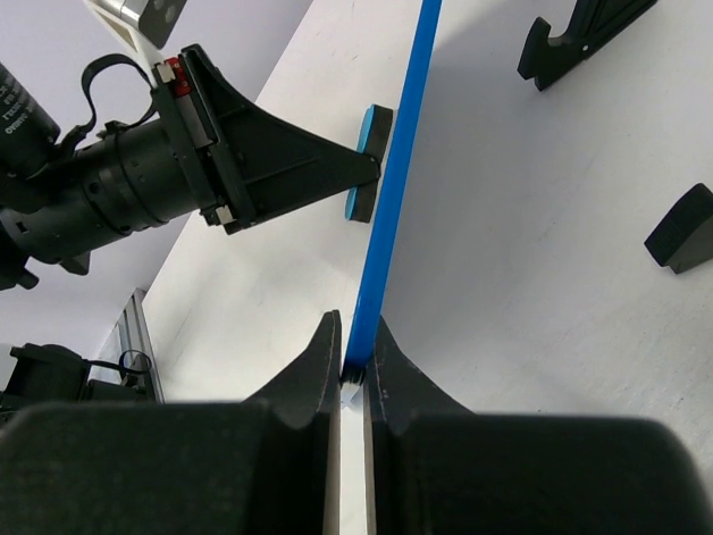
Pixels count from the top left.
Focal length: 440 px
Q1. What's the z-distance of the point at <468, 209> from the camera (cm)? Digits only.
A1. 28.2

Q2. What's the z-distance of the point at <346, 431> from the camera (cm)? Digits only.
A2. 28.0

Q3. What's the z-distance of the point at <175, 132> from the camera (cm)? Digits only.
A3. 23.1

